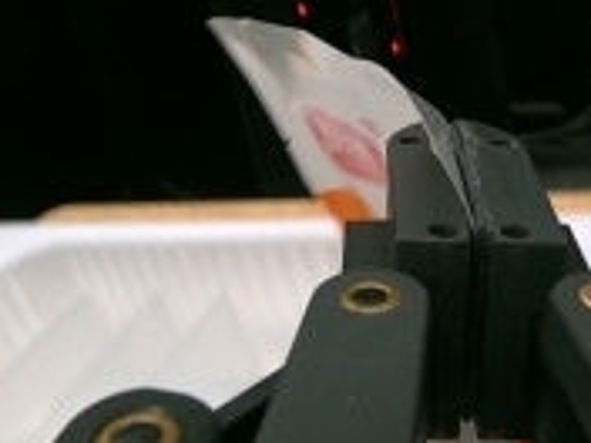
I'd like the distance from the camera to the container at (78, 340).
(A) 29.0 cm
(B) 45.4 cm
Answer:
(B)
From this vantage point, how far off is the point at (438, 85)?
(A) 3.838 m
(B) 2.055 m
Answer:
(B)
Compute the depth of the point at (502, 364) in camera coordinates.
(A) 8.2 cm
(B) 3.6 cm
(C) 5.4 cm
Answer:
(A)
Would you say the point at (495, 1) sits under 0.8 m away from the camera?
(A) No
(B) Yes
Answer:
(A)
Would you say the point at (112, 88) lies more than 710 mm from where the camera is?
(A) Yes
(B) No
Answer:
(A)
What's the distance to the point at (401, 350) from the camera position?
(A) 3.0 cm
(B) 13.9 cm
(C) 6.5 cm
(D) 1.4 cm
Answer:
(C)
